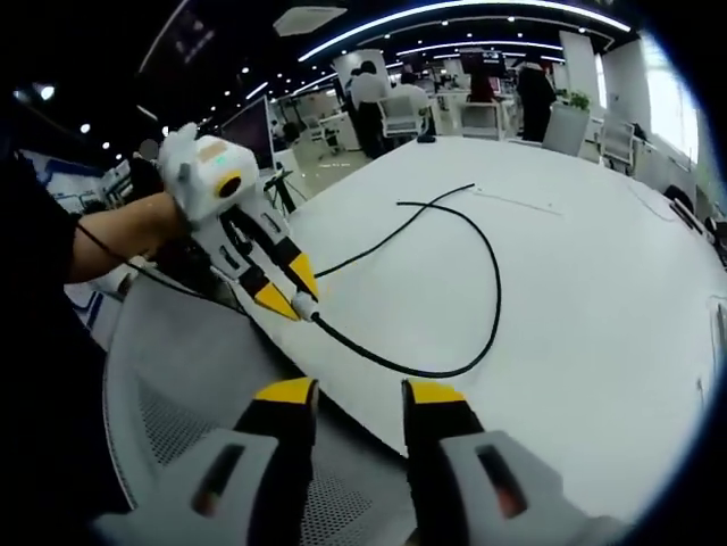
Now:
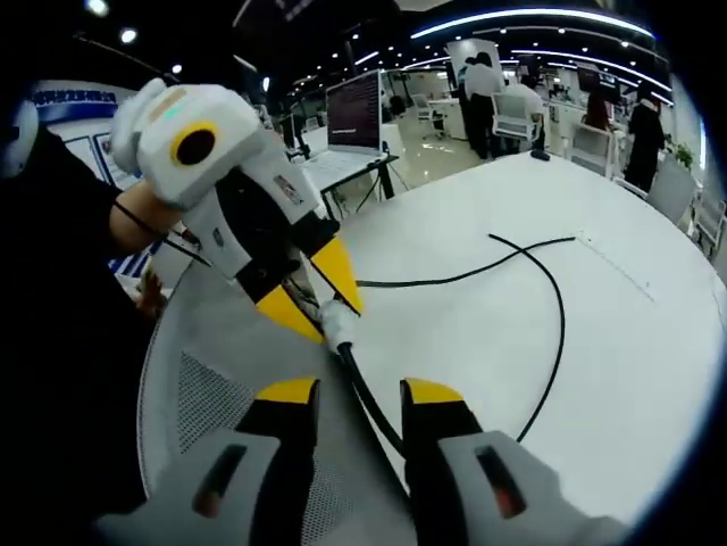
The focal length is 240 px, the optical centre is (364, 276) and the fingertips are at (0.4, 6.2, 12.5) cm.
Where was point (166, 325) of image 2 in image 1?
[119, 349]
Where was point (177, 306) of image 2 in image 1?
[127, 327]
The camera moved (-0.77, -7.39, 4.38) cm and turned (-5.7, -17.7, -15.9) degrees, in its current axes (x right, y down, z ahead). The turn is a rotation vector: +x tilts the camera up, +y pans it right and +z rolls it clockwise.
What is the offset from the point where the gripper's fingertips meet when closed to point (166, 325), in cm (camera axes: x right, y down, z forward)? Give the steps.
In image 1: (119, 349)
Lens distortion: too large to triangulate
Depth ~ 17.4 cm
Right of the camera ~ -19.6 cm
Down from the camera ~ 4.9 cm
From the fingertips = (right, down, depth) - fingertips = (-19.6, 4.9, 17.4) - (0.4, 6.2, 12.5) = (-20.0, -1.3, 4.9) cm
Would closing now pinch that exact spot? no
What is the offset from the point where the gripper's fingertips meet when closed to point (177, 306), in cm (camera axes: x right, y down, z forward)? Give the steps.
In image 1: (127, 327)
Lens distortion: too large to triangulate
Depth ~ 20.1 cm
Right of the camera ~ -20.2 cm
Down from the camera ~ 3.3 cm
From the fingertips = (right, down, depth) - fingertips = (-20.2, 3.3, 20.1) - (0.4, 6.2, 12.5) = (-20.6, -2.9, 7.6) cm
Would closing now pinch that exact spot? no
